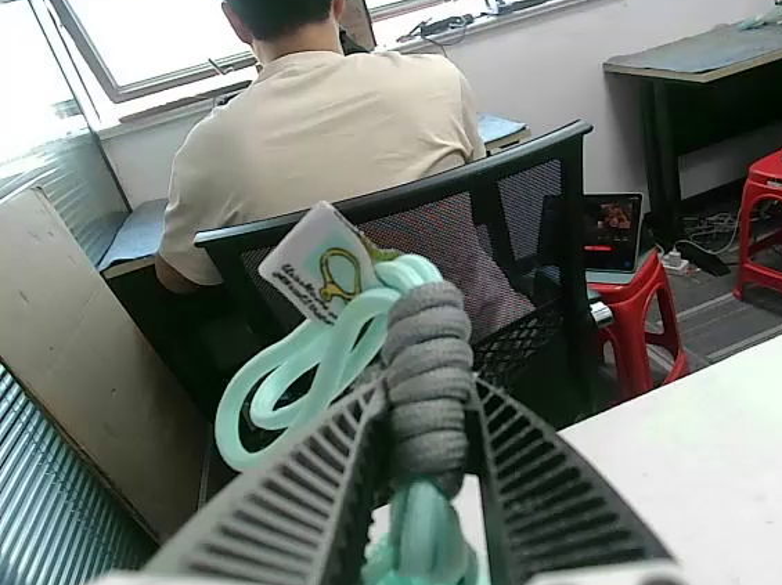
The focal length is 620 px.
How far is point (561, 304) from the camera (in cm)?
88.4
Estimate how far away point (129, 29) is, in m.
1.982
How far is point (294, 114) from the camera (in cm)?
87.5
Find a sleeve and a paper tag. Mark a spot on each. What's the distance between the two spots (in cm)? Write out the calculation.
Sleeve: at (201, 190), depth: about 91.2 cm
Paper tag: at (321, 266), depth: about 16.0 cm
Offset across the image: about 34.2 cm
Depth offset = 91.2 - 16.0 = 75.2 cm
Straight-line distance = sqrt(offset across the image^2 + depth offset^2) = sqrt(34.2^2 + 75.2^2) = 82.6 cm
